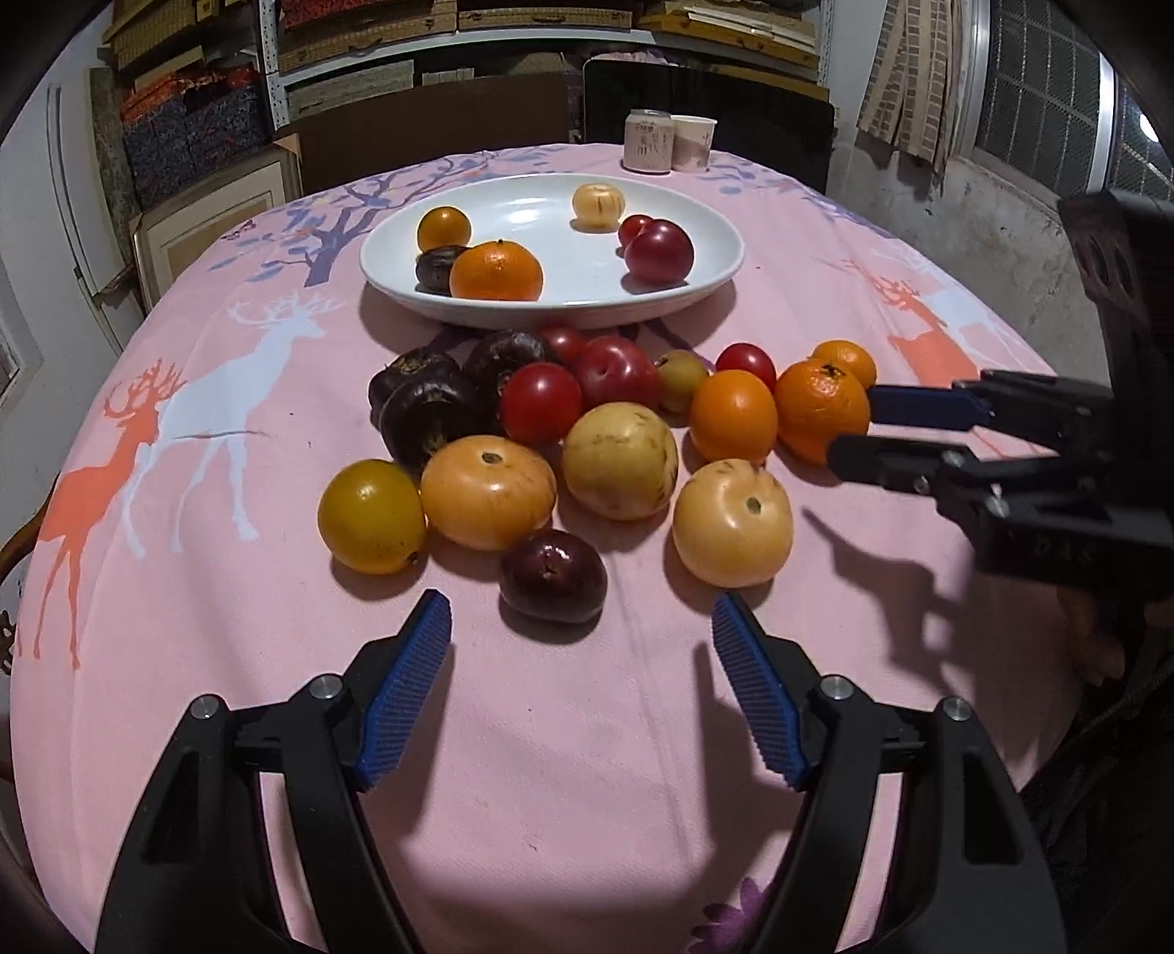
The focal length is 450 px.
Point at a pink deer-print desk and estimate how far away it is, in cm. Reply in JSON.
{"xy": [221, 661], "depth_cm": 11.4}
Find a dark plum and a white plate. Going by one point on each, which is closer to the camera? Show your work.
Dark plum: pixel (552, 577), depth: about 12.1 cm
White plate: pixel (705, 221), depth: about 29.2 cm
Compare the depths: 12.1 < 29.2
Closer: dark plum
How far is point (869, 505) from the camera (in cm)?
16.5
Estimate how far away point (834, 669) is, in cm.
12.3
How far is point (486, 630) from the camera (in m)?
0.135
